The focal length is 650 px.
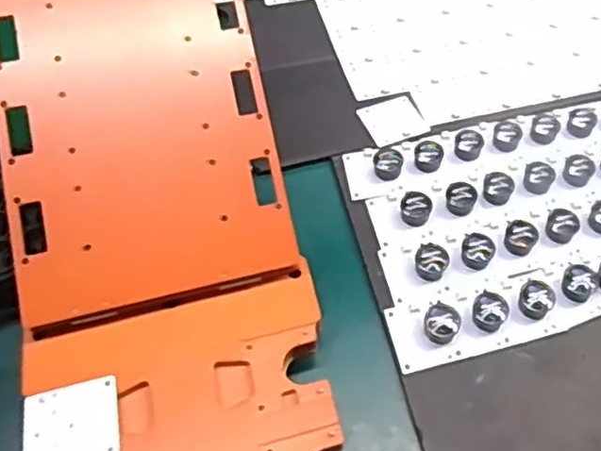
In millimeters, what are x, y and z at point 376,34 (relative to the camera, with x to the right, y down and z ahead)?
(72, -179, 591)

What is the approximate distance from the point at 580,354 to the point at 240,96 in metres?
0.275

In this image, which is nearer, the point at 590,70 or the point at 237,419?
the point at 237,419

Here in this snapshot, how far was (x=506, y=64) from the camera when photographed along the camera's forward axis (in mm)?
559

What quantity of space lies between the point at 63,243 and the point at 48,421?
3.78 inches

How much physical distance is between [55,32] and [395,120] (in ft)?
0.854

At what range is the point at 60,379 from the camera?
39.3 cm

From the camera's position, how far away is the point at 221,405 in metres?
0.385

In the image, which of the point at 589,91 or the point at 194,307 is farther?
the point at 589,91

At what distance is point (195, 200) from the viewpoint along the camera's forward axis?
1.349 feet

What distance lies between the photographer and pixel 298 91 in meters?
0.541

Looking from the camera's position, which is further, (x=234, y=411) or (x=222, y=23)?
(x=222, y=23)

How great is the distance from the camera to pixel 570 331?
0.425m

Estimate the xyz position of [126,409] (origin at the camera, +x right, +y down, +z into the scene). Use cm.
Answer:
(-9.4, 9.9, 38.6)

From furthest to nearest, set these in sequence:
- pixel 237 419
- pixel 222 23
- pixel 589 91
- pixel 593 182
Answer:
pixel 589 91, pixel 593 182, pixel 222 23, pixel 237 419

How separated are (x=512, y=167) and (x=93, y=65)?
31.2 cm

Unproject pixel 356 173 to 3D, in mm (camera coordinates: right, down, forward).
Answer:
(43, -41, 499)

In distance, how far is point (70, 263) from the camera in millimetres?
399

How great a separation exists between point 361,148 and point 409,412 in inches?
8.03

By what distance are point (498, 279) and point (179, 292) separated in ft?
0.689

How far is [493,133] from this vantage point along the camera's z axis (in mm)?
514

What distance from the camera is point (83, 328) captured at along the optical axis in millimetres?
403

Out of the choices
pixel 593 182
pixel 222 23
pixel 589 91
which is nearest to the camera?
pixel 222 23
